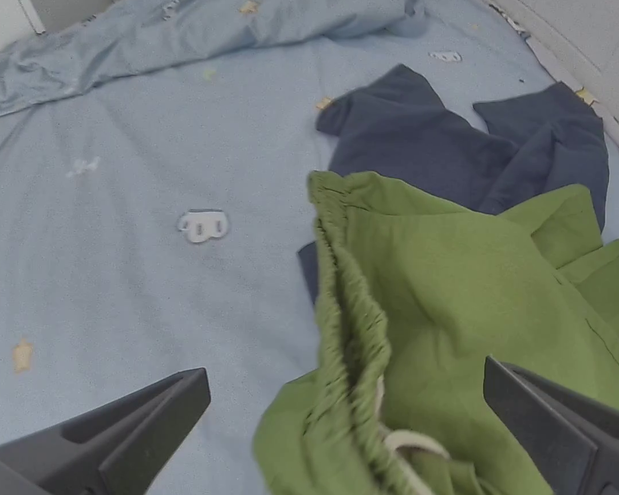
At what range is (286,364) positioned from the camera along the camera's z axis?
0.208 m

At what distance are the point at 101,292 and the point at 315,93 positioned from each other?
325 millimetres

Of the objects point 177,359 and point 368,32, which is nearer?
point 177,359

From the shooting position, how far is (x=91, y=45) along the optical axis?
0.445m

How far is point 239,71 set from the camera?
0.396m

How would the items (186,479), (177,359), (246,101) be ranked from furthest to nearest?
1. (246,101)
2. (177,359)
3. (186,479)

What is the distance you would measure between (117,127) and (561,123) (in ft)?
1.940

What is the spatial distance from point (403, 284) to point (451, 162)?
158 millimetres

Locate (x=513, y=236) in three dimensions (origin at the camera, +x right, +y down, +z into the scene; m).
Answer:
(0.123, -0.005, 0.155)

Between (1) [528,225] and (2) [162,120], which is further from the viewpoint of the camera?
(2) [162,120]

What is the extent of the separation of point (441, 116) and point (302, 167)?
0.493ft

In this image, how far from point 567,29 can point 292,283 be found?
64.4 centimetres

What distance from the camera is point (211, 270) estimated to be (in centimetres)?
24.8

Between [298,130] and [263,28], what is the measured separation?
0.244 m

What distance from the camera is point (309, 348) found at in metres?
0.211

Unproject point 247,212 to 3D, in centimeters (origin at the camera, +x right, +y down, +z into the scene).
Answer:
(-5.8, -3.2, 27.1)

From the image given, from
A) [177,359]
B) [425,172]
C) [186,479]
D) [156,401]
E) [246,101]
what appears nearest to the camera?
[156,401]

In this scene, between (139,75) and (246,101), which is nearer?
(246,101)

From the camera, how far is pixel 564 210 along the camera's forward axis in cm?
19.6

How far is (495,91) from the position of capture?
32.5cm

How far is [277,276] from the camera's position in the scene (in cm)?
24.0

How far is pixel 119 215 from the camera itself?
288 mm

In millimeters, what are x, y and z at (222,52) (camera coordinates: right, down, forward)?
(-153, -321, 430)
